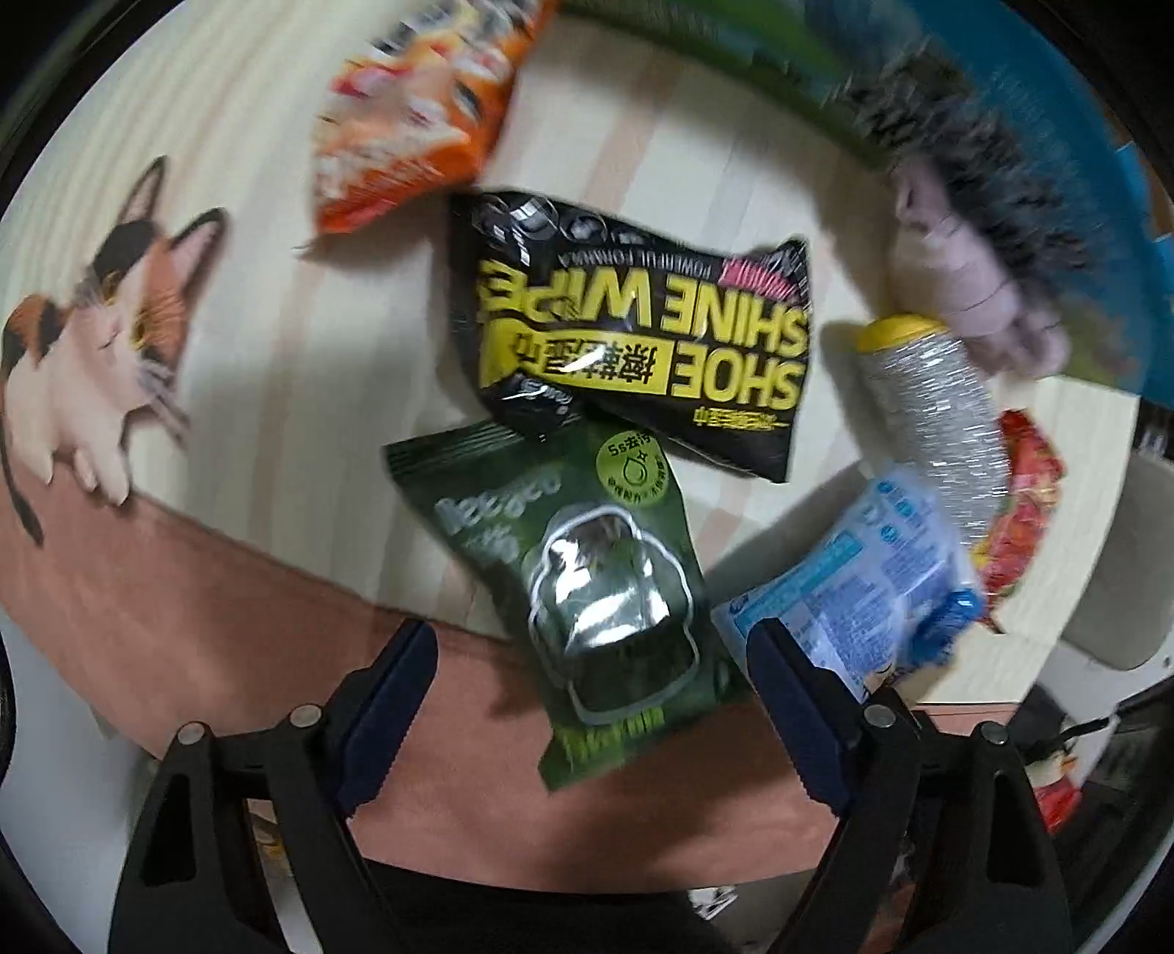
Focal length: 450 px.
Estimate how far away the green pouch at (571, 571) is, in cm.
13.6
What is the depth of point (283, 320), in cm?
11.7
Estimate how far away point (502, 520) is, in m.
0.125
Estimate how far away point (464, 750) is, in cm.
18.0
